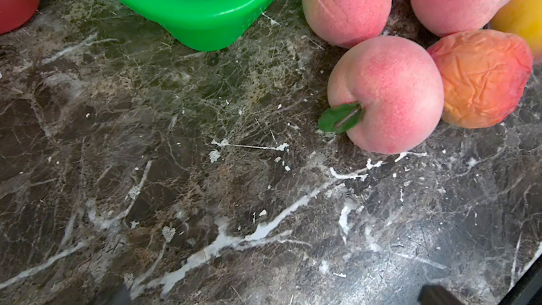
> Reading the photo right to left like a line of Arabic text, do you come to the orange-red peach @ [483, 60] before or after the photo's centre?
before
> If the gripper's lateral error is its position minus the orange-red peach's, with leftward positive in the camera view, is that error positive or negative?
positive
